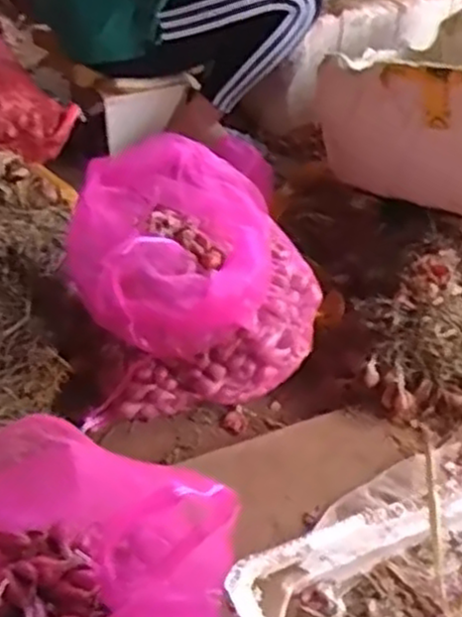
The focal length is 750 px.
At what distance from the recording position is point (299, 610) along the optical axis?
496 mm

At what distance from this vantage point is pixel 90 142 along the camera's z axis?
1.605 m

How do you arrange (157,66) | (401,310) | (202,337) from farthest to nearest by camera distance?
(157,66)
(401,310)
(202,337)

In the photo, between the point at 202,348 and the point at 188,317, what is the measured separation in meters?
0.064

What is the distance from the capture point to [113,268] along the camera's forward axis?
1003 mm

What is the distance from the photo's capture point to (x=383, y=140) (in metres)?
1.458

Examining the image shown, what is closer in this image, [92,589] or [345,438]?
[92,589]

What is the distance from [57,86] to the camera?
1942mm

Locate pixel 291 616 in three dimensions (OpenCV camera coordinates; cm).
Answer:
(4.1, 20.7, 49.3)

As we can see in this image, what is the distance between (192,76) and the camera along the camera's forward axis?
1.625 meters

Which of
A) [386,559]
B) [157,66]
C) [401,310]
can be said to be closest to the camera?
[386,559]

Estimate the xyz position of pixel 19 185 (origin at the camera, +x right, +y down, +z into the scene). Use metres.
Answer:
(-0.369, -0.211, 1.325)

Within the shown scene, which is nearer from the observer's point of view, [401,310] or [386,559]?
[386,559]

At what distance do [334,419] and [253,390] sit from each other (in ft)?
0.434

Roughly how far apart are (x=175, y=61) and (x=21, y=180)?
446 millimetres

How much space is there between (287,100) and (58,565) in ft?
4.262

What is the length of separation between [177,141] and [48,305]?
12.89 inches

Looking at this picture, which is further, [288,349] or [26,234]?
[26,234]

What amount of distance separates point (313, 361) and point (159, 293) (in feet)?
1.037

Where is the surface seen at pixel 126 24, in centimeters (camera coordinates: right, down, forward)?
(-20.1, -54.5, 147.8)

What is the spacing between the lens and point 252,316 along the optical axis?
105.6cm

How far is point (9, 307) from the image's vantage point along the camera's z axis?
3.698ft

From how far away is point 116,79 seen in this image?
1.533m
